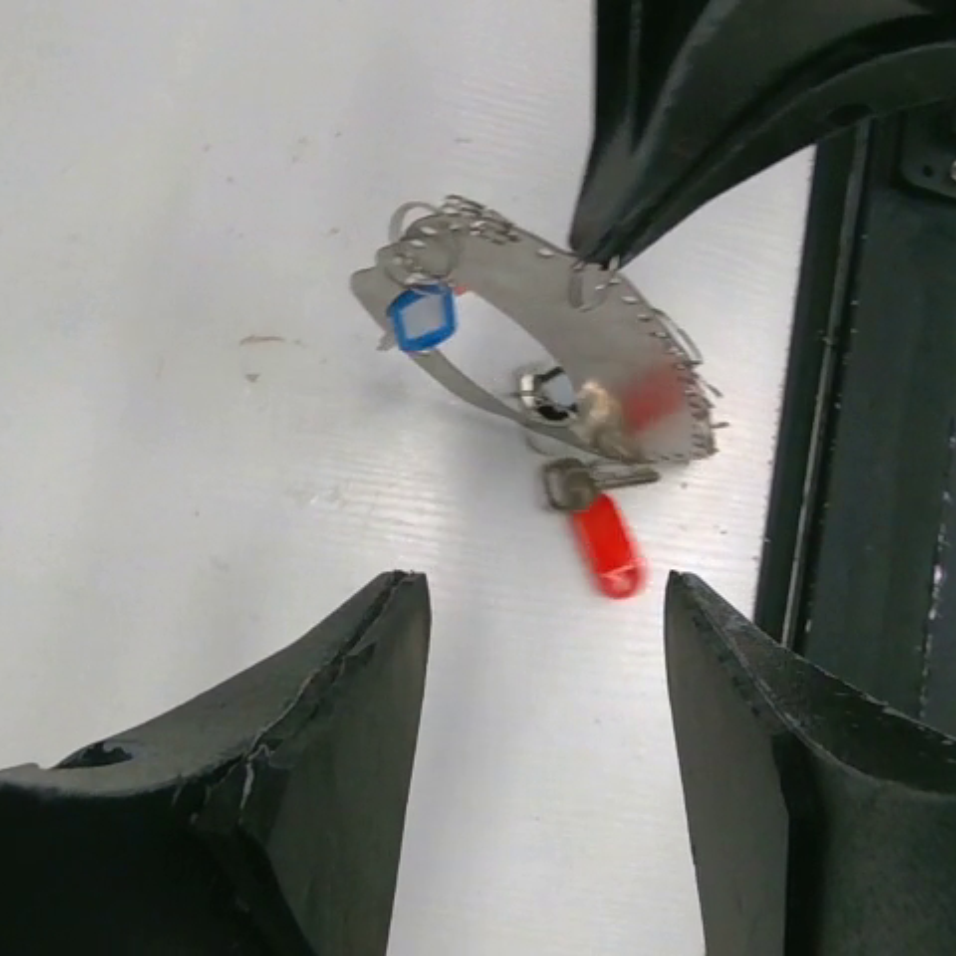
### Which of the red key near (596, 522) or the blue tag near (421, 309) survives longer if the picture is cropped upward from its bottom?
The blue tag.

### Listing them left to right as the camera sees them, which should I name first, the blue tag near (421, 309) or the red key near (596, 522)?
The blue tag.

### If this image were rotated a full 360 degrees, on which side of the red key near (596, 522) would the blue tag near (421, 309) be, right or left?
Left.

